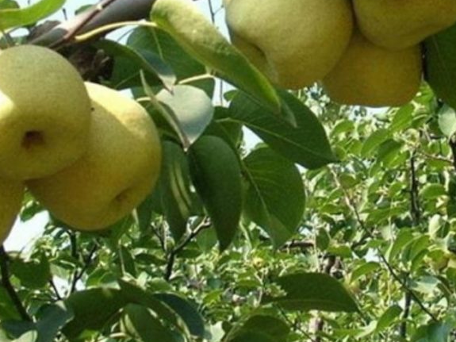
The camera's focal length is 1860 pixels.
Quick sanity check: the yellow pear @ (106, 166) more than 2.1 metres out from the camera?
nope

How far into the scene is the spot at pixel (354, 67), counting from the camera?
1.090 metres

How far off is the spot at pixel (285, 19) from whoever took this picture?
1.034 metres

Does the spot at pixel (327, 39) sit beyond the 0.4 metres mark from the camera?
yep

Compute the depth of the spot at pixel (344, 86) in camera coordinates.
1.106 metres

Estimate how far the yellow pear @ (106, 166) lies from the spot at pixel (285, 19) in the physical scene.
0.128 metres

Give the 3D distance separating the spot at pixel (344, 86) and the spot at pixel (354, 67).
0.020 metres

